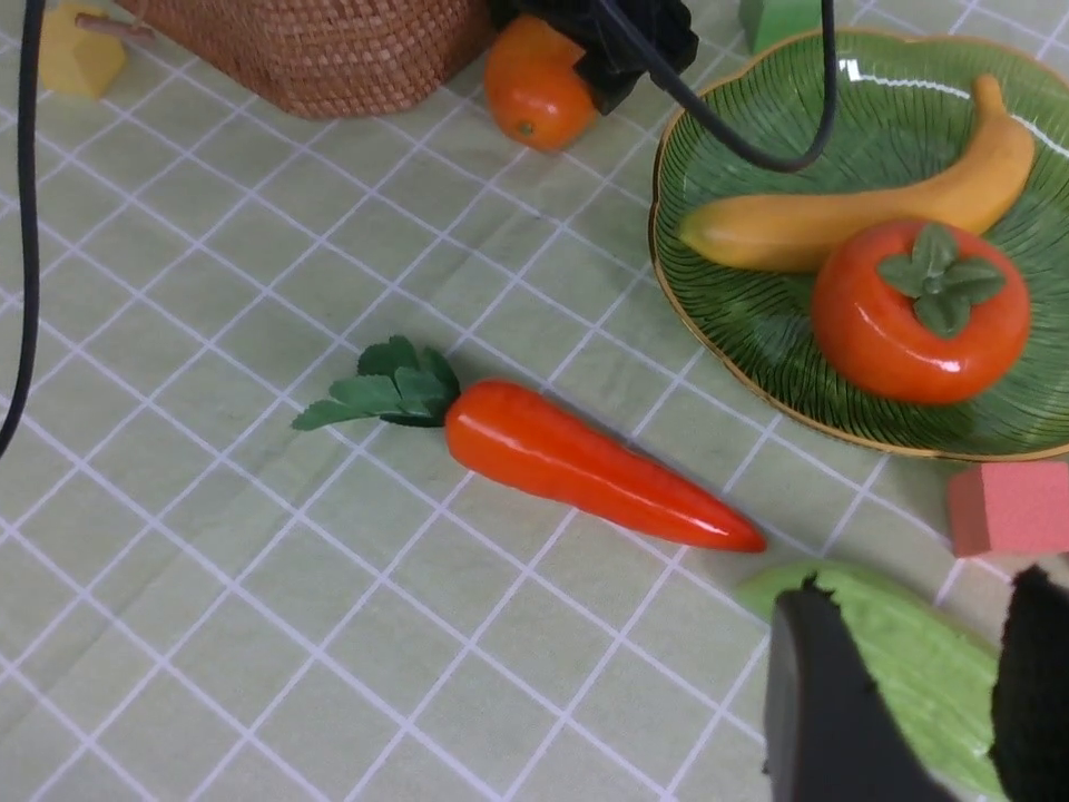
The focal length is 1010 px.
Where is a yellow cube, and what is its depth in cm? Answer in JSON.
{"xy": [84, 54], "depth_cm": 54.6}
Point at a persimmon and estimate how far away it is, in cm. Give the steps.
Location: (539, 98)
Endpoints: (489, 52), (590, 124)
Size in the image = sqrt((590 - 489)**2 + (124 - 52)**2) = 124 px
Physical size ~ 6.4 cm
Depth = focal length * physical size / size in the image = 1010 * 6.4 / 124 = 52.1 cm
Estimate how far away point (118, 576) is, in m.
0.431
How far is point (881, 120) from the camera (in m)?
0.533
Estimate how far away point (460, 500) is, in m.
0.446
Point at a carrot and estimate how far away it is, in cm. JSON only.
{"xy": [519, 441], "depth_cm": 42.1}
